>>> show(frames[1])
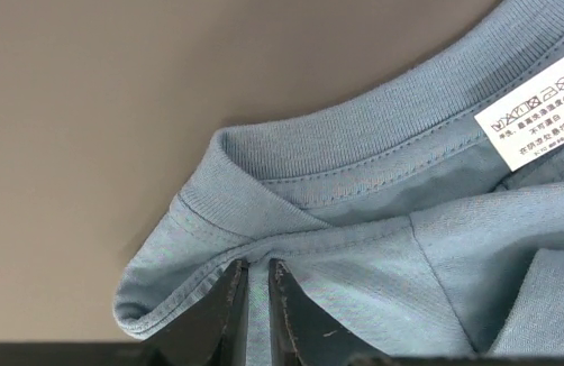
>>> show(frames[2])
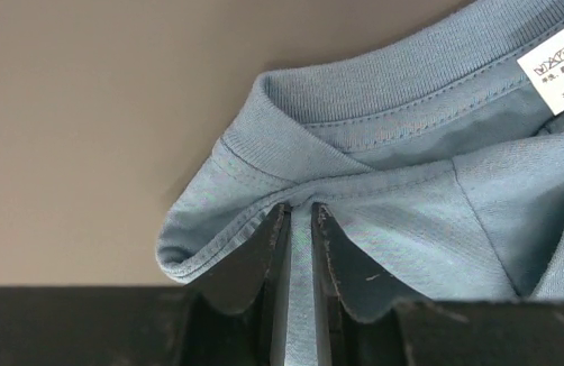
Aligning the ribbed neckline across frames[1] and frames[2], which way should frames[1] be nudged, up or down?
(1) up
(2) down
1
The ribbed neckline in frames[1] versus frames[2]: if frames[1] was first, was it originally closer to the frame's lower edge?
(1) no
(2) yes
2
